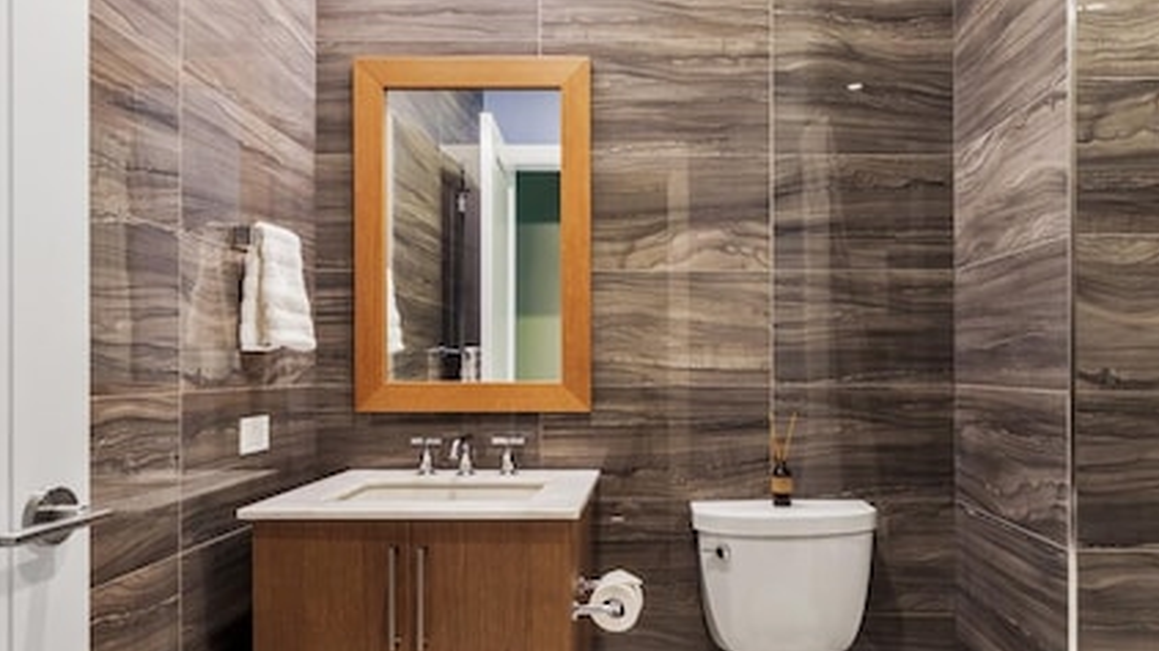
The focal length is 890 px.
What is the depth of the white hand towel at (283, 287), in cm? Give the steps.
Edge pixels: (271, 222), (271, 352)
True span ≈ 27.2 cm
Span in the image = 352 − 222 = 130 px
Depth = focal length × true span / span in the image = 890 × 27.2 / 130 = 186.2 cm
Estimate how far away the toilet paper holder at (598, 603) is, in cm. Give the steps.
Edge pixels: (572, 610), (626, 610)
True span ≈ 11.3 cm
Span in the image = 626 − 572 = 54 px
Depth = focal length × true span / span in the image = 890 × 11.3 / 54 = 186.2 cm
